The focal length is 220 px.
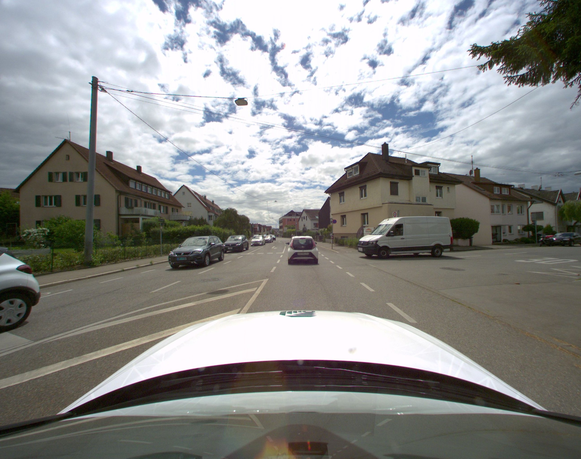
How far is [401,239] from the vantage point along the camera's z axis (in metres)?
13.1

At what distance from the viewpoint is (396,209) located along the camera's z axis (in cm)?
2074

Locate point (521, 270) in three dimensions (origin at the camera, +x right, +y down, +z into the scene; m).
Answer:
(9.00, 1.64, 8.62)

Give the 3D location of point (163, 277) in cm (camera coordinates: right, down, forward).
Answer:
(-481, 177, 796)

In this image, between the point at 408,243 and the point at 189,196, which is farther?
the point at 189,196

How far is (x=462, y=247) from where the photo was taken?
21626mm

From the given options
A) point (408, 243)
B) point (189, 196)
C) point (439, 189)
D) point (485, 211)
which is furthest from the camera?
point (189, 196)

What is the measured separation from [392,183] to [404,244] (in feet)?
34.1

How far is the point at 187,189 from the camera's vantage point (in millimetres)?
52891

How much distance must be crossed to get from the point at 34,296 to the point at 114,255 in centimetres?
1102

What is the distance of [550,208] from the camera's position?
3496 centimetres

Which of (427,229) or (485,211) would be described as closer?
(427,229)

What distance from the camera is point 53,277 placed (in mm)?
4472

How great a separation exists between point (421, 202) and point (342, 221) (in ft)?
29.0

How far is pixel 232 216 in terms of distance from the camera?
45.6 m

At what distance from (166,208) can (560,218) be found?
6459cm

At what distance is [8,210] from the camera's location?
24.5 m

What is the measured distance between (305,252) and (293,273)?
9.28 feet

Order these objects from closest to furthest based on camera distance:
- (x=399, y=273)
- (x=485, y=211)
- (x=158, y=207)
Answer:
(x=399, y=273) < (x=485, y=211) < (x=158, y=207)

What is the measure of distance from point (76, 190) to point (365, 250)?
32.6 meters

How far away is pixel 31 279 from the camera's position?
4.10m

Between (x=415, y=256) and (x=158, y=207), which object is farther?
(x=158, y=207)

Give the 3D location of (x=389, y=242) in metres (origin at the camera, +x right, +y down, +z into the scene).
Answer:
(5.69, 0.87, 12.99)
